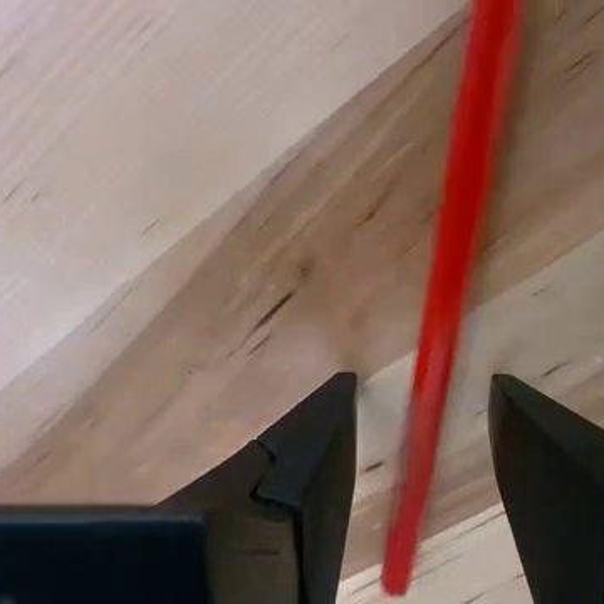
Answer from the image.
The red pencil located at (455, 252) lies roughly 1.2 inches from the fingertips.
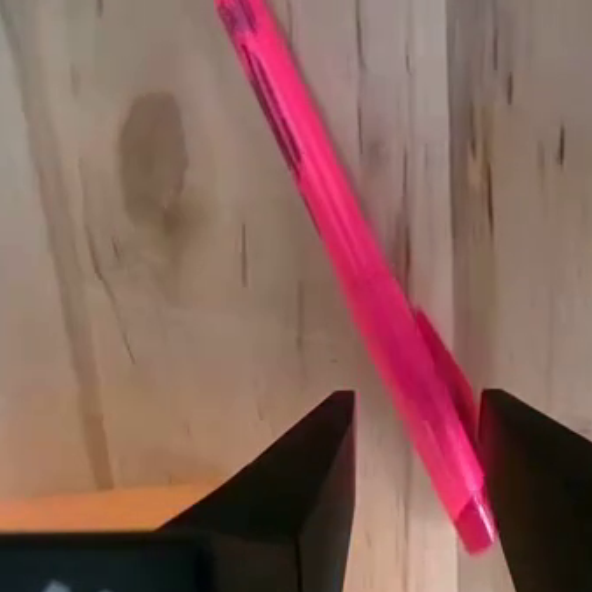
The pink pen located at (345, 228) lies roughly 1.6 inches from the fingertips.
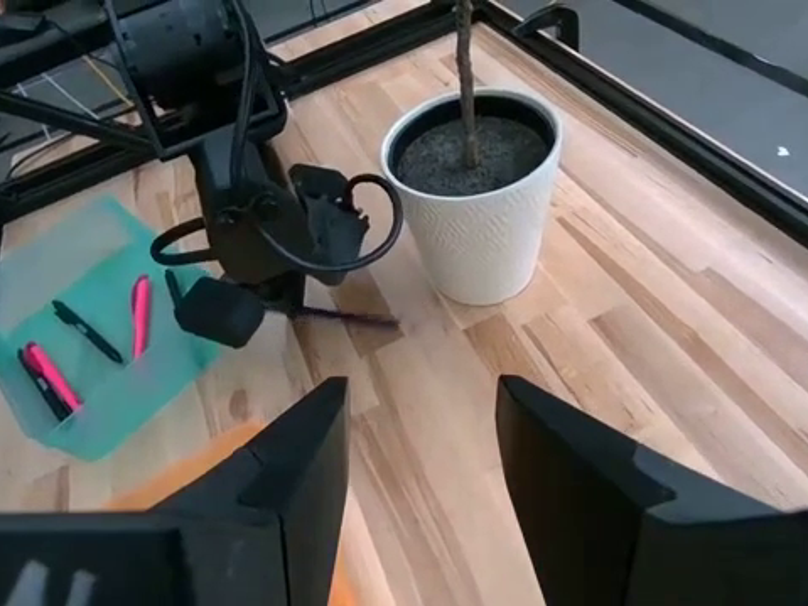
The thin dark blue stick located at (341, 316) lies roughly 15.7 inches from the fingertips.
